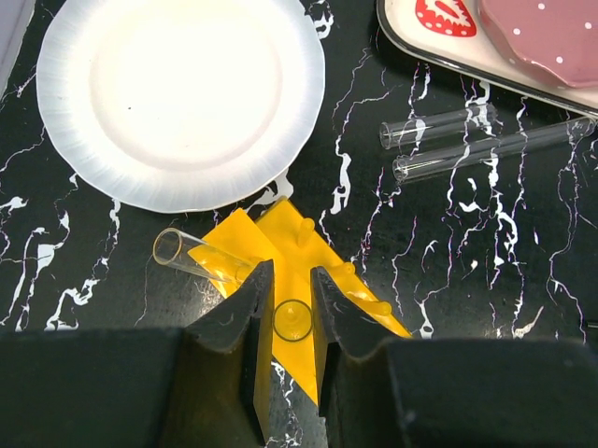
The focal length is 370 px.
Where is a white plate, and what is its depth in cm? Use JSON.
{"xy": [179, 103], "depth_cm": 29.2}
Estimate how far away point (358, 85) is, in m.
0.314
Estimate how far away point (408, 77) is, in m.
0.318
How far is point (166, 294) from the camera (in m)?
0.279
